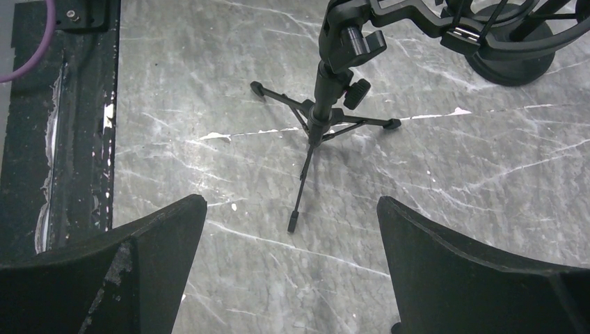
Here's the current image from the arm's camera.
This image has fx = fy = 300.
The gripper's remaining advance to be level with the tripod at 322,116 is 11.7 cm.
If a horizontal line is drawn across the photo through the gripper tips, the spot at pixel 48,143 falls above it.
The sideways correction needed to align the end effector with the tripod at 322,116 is 2.4 cm to the right.
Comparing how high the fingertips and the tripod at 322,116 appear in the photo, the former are lower.
